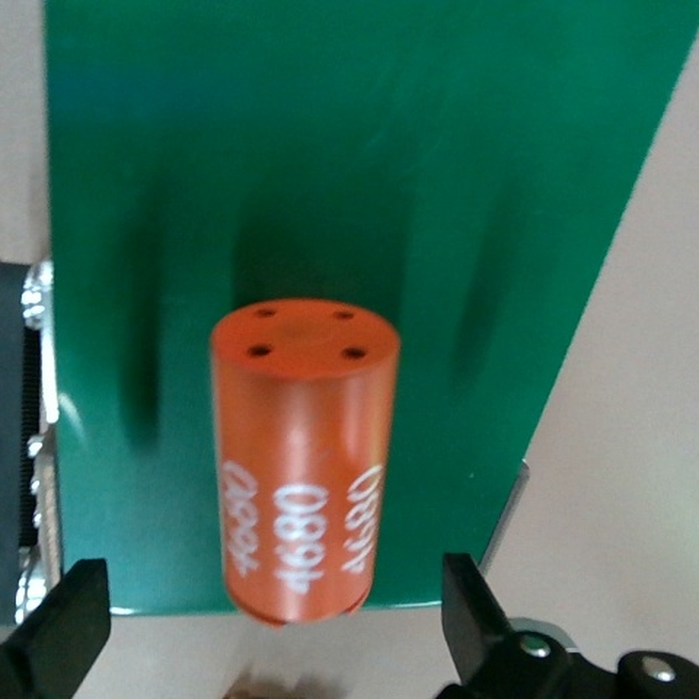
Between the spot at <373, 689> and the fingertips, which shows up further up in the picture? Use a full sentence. The fingertips are further up in the picture.
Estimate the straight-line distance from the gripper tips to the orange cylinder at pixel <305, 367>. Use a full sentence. The gap from the gripper tips to the orange cylinder at pixel <305, 367> is around 7.6 cm.
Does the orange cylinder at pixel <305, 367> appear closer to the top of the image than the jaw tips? Yes.
